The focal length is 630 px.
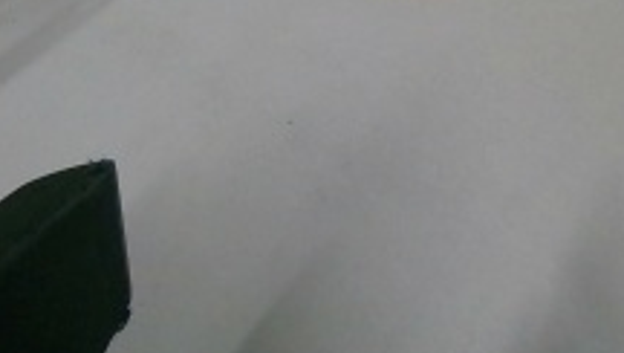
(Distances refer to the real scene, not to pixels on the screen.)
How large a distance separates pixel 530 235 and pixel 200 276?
2.75 inches

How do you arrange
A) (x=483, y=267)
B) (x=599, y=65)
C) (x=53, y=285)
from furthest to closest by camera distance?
(x=599, y=65) > (x=483, y=267) > (x=53, y=285)

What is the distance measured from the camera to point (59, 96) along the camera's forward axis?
158mm

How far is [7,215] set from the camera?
7.8 cm

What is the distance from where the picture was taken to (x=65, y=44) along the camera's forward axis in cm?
16.7

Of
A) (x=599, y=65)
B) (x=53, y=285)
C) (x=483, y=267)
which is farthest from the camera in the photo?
(x=599, y=65)

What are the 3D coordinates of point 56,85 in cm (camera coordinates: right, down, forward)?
(-6.2, -2.3, 16.0)

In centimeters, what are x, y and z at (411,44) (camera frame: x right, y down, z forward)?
(2.7, -3.5, 16.4)

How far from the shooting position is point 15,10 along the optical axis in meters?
0.175

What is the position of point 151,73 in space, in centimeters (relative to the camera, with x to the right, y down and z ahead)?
(-4.0, -2.6, 16.1)

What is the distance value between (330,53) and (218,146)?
0.128 feet

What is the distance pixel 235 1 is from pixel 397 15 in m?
0.045

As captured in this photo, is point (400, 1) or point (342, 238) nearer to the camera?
point (342, 238)

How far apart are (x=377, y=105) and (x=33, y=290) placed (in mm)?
98

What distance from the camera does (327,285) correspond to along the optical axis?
0.423ft

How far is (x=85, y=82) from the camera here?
16.0 centimetres

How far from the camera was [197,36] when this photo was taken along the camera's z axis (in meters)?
0.167

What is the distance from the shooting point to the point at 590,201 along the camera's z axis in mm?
137

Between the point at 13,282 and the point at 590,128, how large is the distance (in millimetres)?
128

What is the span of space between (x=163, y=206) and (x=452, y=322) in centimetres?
6.6

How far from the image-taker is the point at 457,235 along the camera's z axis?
0.439ft

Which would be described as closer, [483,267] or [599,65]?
[483,267]

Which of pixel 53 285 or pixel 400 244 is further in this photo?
pixel 400 244
